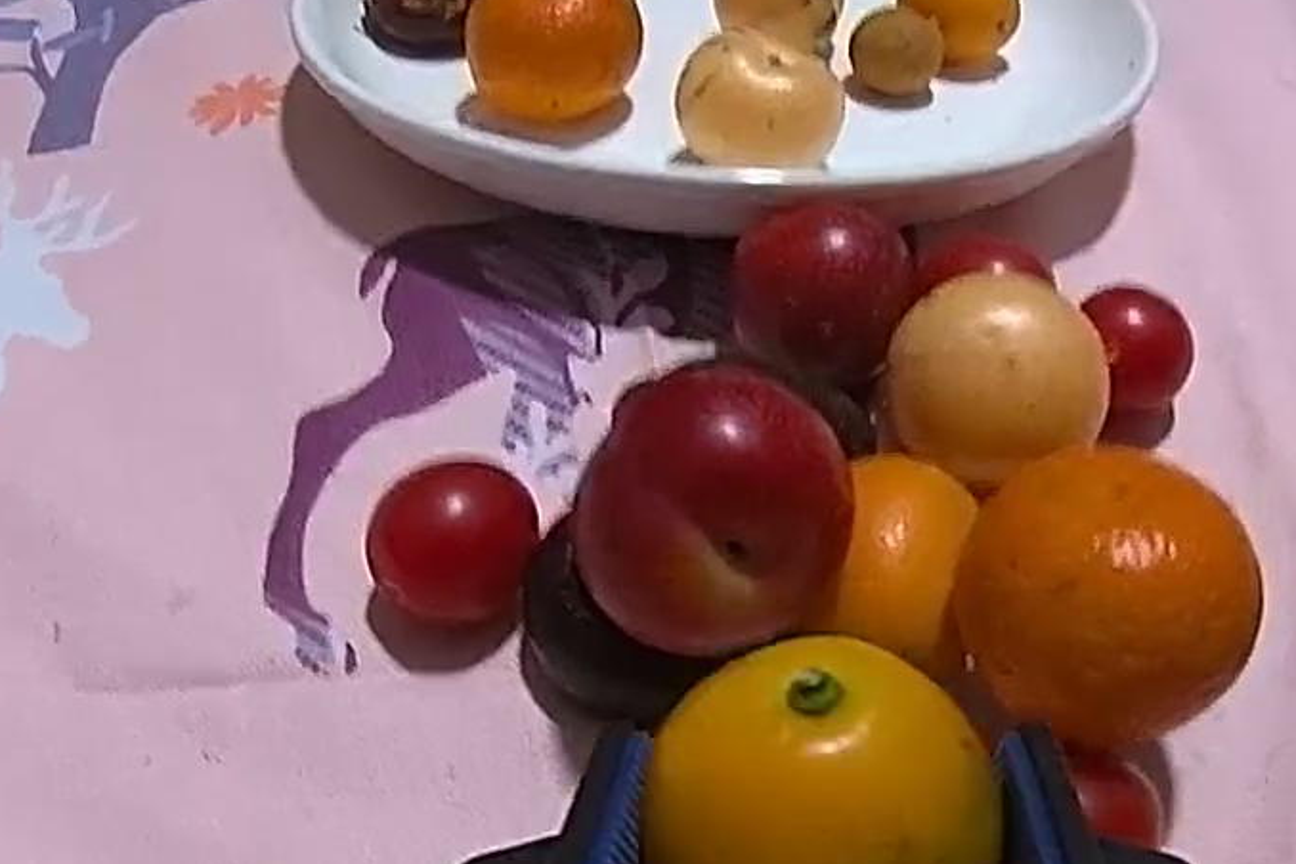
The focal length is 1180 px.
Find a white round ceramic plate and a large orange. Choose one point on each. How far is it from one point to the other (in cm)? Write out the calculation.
White round ceramic plate: at (1077, 75), depth ≈ 33.8 cm
Large orange: at (1107, 583), depth ≈ 15.4 cm
Difference in the image plane ≈ 14.1 cm
Depth difference = 33.8 - 15.4 = 18.4 cm
Distance = √(difference in the image plane² + depth difference²) = √(14.1² + 18.4²) = 23.2 cm
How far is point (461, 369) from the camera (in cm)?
24.7
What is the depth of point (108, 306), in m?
0.250
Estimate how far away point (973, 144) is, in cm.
31.6
